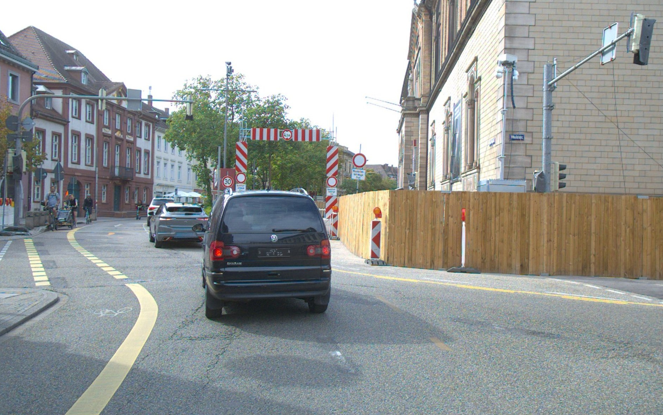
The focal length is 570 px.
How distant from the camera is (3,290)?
34.6 feet

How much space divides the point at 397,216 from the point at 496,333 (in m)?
8.47

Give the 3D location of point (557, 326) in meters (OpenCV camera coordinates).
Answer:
(3.11, 1.56, 7.84)

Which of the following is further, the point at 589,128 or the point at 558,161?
the point at 589,128

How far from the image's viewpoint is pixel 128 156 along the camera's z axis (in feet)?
203

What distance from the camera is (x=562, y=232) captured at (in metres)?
14.5

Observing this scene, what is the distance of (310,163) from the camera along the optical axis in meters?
67.6

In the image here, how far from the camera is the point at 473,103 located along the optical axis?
26.5 meters

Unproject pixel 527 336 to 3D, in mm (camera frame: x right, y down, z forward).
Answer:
(2466, 1552, 7166)

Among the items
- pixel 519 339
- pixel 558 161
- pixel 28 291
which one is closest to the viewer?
pixel 519 339

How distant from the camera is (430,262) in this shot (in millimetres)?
15110

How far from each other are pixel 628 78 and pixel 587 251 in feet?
27.1

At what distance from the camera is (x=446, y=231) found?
14955mm

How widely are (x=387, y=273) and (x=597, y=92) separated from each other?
36.9 feet

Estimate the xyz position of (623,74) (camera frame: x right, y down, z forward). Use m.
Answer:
(10.08, -4.38, 19.55)

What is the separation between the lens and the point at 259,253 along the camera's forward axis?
7.00 metres

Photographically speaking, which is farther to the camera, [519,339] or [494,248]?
[494,248]

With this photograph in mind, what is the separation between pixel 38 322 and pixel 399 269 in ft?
29.0

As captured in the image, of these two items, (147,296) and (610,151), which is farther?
(610,151)

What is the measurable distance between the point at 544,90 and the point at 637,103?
3295 millimetres

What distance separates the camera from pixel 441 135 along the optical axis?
3794 cm

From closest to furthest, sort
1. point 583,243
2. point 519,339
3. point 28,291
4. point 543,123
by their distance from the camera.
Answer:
point 519,339 → point 28,291 → point 583,243 → point 543,123

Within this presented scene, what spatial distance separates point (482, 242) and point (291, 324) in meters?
8.48
